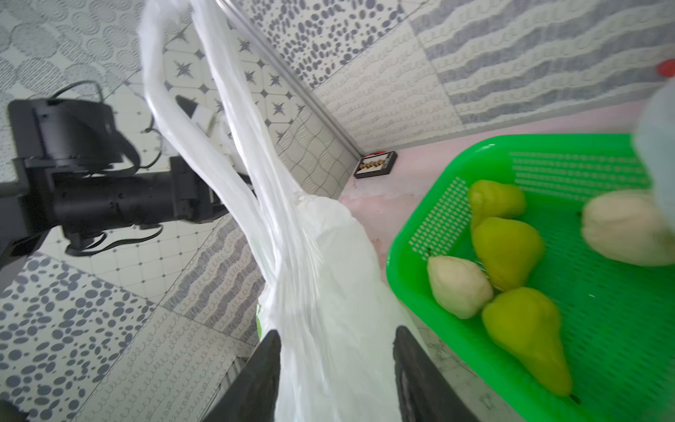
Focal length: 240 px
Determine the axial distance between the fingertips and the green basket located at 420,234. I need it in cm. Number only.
25.5
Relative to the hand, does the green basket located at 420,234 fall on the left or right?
right
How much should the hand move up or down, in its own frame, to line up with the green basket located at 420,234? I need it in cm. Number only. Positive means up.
-11.5
